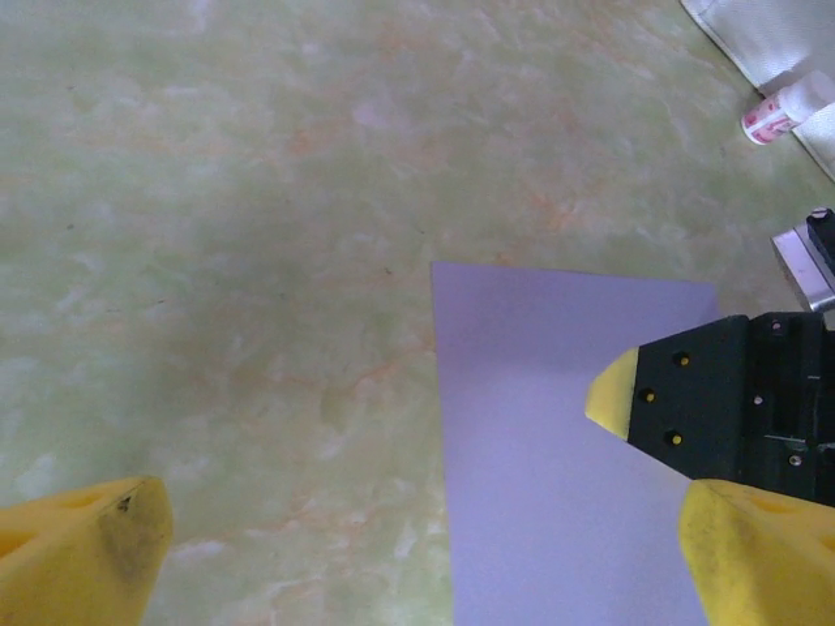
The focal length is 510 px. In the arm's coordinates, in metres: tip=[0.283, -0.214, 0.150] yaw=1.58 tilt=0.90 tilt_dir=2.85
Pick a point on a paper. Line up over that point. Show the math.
Paper: pixel (564, 515)
Where the gripper would land: (308, 481)
Gap right in the image ≈ 0.127 m
Gap up in the image ≈ -0.013 m
Image right, in the arm's axes = (cos(yaw), sin(yaw)) = (cos(1.58), sin(1.58)) = (-0.009, 1.000)
Image up, in the arm's axes = (-sin(yaw), cos(yaw)) = (-1.000, -0.009)
Move = gap right × image right + gap up × image up = 0.127 × (-0.009, 1.000) + (-0.013) × (-1.000, -0.009) = (0.012, 0.127) m
Goal = tip + move = (0.283, -0.214) + (0.012, 0.127) = (0.295, -0.087) m
Length of the move = √(0.012² + 0.127²) = 0.128 m
Already lined up (within 0.02 m)? 0.128 ≥ 0.02, so no
